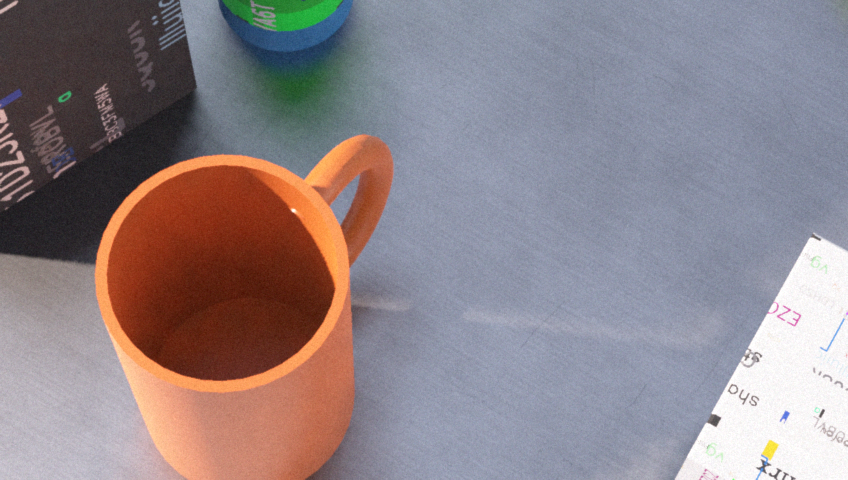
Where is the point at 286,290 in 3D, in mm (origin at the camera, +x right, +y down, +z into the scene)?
(-43, 16, 616)

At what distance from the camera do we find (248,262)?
1.968 feet

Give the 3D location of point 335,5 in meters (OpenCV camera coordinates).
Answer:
(-0.029, -0.077, 0.652)

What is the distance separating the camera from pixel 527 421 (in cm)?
62.1

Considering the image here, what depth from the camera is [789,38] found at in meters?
0.67

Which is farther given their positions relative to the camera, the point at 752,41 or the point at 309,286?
the point at 752,41

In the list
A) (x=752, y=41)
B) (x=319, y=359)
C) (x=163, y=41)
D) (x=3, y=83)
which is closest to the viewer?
(x=319, y=359)

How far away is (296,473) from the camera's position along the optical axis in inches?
23.69

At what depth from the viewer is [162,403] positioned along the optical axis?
1.752ft

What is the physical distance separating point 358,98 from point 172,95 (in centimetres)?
6.2

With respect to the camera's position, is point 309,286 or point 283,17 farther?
point 283,17

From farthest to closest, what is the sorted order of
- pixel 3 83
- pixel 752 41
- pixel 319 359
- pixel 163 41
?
pixel 752 41 → pixel 163 41 → pixel 3 83 → pixel 319 359

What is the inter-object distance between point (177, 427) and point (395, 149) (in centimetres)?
14.4

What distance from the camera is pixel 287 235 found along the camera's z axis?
1.867 feet

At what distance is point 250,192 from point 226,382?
0.06 meters

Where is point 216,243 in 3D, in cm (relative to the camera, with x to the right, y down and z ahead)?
(-6.1, 0.1, 58.3)

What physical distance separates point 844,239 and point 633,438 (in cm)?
9.8

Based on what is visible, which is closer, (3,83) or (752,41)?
(3,83)

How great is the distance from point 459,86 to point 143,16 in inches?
4.65

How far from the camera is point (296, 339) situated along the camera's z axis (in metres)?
0.62

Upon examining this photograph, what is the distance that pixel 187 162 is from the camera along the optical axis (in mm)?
531

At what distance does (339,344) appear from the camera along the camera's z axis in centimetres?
53.6

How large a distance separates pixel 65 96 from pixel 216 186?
8.7 centimetres
